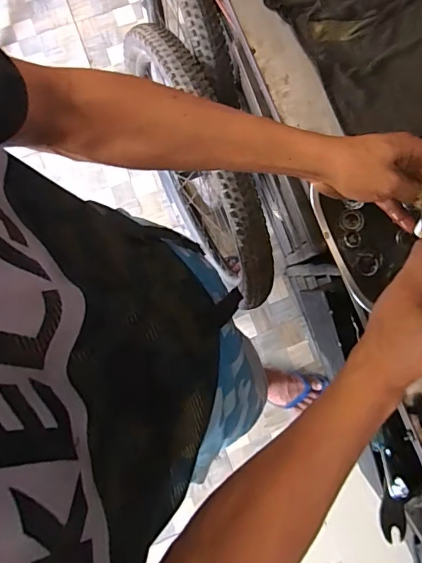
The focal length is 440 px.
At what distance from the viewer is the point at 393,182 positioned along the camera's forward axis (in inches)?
14.44

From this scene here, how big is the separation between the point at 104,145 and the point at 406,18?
432 mm

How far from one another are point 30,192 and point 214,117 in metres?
0.16

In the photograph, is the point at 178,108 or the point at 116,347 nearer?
the point at 116,347

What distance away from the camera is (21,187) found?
0.963 ft

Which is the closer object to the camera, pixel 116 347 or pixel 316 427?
pixel 116 347

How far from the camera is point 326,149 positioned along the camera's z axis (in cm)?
36.9

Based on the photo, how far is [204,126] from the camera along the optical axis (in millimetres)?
373

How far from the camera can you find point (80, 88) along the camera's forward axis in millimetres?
352

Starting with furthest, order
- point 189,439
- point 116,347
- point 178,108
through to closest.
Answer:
point 189,439, point 178,108, point 116,347

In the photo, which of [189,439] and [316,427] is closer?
[316,427]

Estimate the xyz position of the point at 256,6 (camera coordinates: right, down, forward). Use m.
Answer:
(0.059, -0.369, 0.528)

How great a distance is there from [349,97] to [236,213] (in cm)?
30.3

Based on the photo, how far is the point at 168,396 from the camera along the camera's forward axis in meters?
0.39

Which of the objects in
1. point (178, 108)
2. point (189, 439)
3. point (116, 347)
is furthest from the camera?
point (189, 439)

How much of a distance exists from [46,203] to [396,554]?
53.58 inches

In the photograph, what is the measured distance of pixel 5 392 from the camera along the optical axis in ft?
0.77

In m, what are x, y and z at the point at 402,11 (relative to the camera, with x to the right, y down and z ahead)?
(0.253, -0.358, 0.499)

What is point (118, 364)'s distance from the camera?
322mm

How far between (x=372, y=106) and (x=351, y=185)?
0.674 ft

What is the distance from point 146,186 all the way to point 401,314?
1.17 meters

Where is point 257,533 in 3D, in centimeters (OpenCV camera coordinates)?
(3.8, 17.1, 36.1)

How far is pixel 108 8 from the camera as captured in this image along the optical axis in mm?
1406
